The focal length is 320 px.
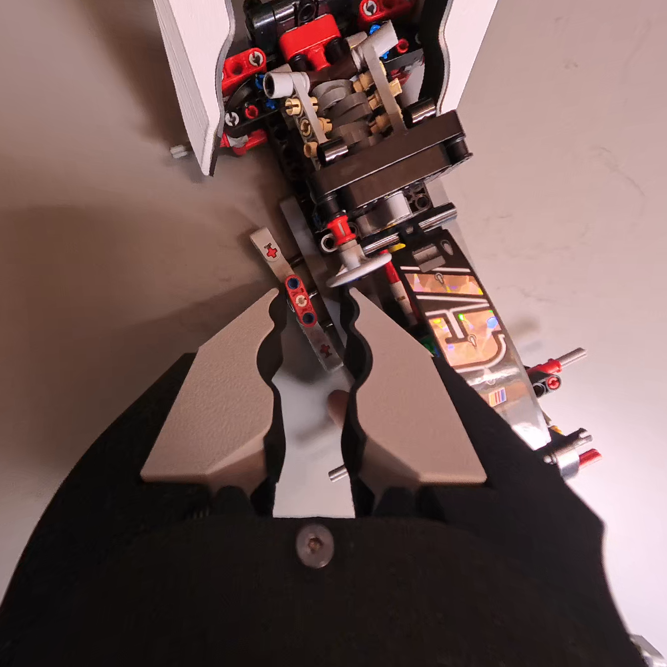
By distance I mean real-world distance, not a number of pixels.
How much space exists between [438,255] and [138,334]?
136 mm

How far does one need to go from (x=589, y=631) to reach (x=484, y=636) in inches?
0.65

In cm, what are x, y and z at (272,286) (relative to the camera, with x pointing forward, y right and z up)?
(15.3, -3.0, 2.3)

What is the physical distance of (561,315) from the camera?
0.18m

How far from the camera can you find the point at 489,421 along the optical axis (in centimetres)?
7.7

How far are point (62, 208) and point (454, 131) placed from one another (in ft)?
0.54

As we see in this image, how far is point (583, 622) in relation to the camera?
4.9 cm

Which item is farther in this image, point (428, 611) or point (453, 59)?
point (453, 59)

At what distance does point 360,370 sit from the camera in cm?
10.5

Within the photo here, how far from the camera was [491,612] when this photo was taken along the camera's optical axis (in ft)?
0.15

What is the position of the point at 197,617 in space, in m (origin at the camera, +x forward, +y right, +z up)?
(0.043, -0.018, -0.037)

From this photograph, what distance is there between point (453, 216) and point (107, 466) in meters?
0.13

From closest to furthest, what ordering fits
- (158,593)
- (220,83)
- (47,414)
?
(158,593)
(220,83)
(47,414)

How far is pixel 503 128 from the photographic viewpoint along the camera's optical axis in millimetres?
159

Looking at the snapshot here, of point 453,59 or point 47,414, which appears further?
point 47,414

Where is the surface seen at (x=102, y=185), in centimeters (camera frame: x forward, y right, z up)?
(13.6, -10.4, 6.6)

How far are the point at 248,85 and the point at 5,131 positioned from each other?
0.355 ft

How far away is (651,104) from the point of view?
16.8cm

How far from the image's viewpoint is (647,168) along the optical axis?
0.566 ft

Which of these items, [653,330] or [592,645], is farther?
[653,330]

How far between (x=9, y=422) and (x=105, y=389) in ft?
0.15

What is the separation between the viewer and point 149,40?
13.1cm

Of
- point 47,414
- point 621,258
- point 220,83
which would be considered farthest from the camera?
point 621,258
